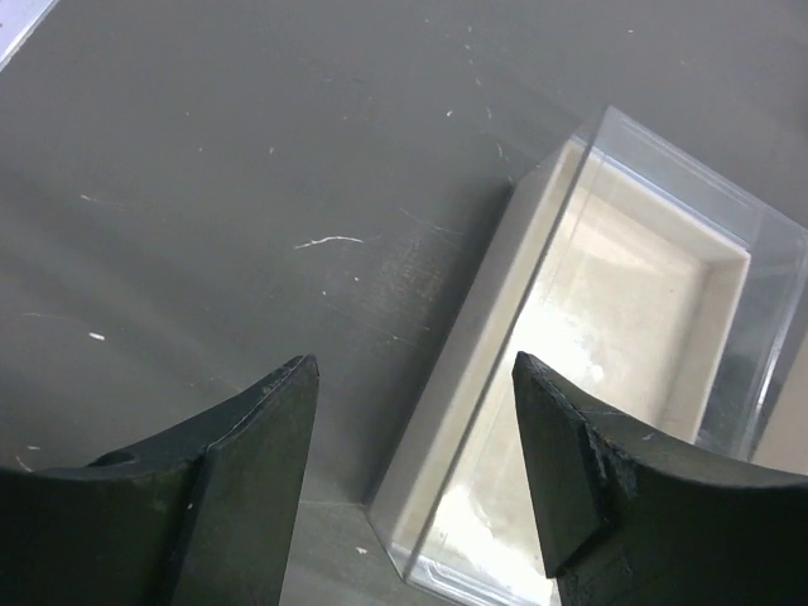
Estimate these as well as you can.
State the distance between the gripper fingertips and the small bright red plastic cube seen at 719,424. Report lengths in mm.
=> Can't see any small bright red plastic cube.
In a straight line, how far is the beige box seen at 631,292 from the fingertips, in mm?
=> ~191 millimetres.
